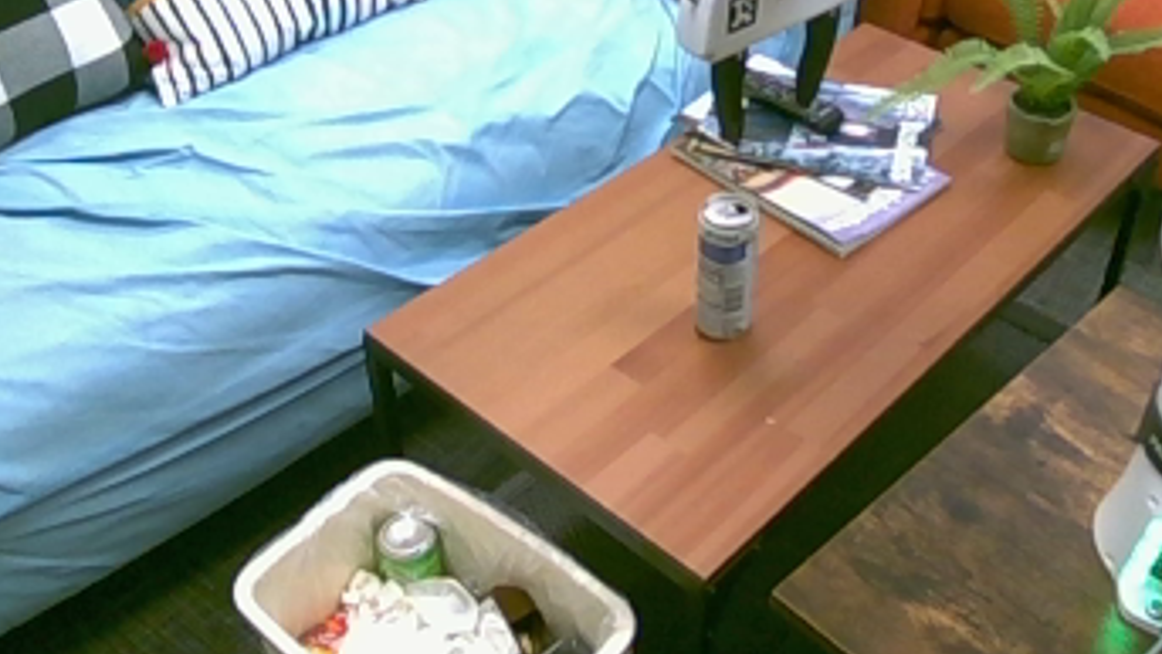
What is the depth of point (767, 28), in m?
1.034
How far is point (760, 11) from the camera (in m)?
1.019
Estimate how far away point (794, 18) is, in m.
1.051
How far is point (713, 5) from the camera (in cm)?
97.9
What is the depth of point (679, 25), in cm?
100.8
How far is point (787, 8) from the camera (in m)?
1.040
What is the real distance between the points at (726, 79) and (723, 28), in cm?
6.7
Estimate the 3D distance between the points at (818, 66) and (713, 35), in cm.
15.5
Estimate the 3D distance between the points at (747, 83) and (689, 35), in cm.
8.1
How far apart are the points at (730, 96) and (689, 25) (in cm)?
9.0
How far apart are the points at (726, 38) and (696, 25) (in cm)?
2.8
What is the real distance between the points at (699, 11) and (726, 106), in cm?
11.5
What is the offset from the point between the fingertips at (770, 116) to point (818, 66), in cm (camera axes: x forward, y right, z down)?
-0.8, 3.8, -4.2
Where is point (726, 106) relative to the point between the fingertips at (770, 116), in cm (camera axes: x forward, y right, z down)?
-4.6, -4.0, -0.6
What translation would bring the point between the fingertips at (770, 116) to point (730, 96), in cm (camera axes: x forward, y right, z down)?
-5.8, -3.8, -1.3
